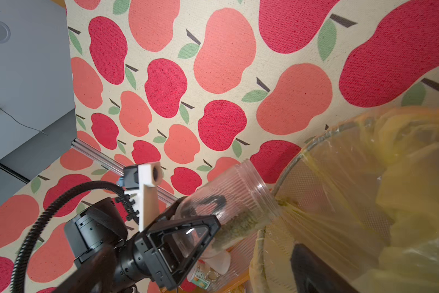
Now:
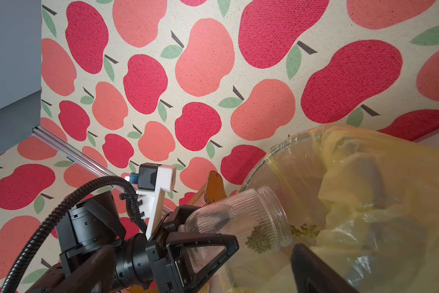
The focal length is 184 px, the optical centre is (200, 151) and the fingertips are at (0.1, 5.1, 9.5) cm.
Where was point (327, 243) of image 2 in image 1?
[396, 266]
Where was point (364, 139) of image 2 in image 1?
out of view
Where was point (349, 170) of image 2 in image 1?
[424, 168]
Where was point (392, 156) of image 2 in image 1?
out of view
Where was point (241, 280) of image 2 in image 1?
out of view
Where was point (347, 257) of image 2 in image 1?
out of view
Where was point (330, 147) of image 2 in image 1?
[388, 136]
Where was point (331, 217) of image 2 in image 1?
[399, 230]
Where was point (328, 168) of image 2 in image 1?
[389, 165]
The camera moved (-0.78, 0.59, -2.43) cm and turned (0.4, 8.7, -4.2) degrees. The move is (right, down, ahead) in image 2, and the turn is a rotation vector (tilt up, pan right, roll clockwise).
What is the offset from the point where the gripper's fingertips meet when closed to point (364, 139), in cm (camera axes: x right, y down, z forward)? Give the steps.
In image 1: out of view, so can't triangulate
Estimated depth: about 18.3 cm
Right of the camera = (x - centre x) * depth / focal length = (364 - 200) * 18.3 / 184 = 16.3 cm
Down from the camera = (y - centre y) * depth / focal length = (139 - 151) * 18.3 / 184 = -1.2 cm
From the fingertips = (right, down, depth) - fingertips = (16.3, -1.2, 18.3) - (0.1, 5.1, 9.5) = (16.2, -6.3, 8.8) cm
Is that point where the fingertips would close? no
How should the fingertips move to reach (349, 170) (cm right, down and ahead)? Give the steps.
In image 1: (424, 168)
Lens distortion: small
Corrected for the turn = (424, 168) rotated by (-0.4, -8.7, 4.2) degrees = (364, 180)
Disparity in x = 364 - 349 = 15 px
Pixels from centre = 364 - 200 = 164 px
Depth = (focal length * move right - pixels from centre * move ahead) / disparity = (184 * (-0.78) - 164 * (-2.43)) / 15 = (-143.52 - (-398.52)) / 15 = 255 / 15 = 17.0 cm
Right of the camera = (x - centre x) * depth / focal length = (349 - 200) * 17.0 / 184 = 13.8 cm
Down from the camera = (y - centre y) * depth / focal length = (170 - 151) * 17.0 / 184 = 1.8 cm
From the fingertips = (right, down, depth) - fingertips = (13.8, 1.8, 17.0) - (0.1, 5.1, 9.5) = (13.7, -3.3, 7.5) cm
Is that point where the fingertips would close? no
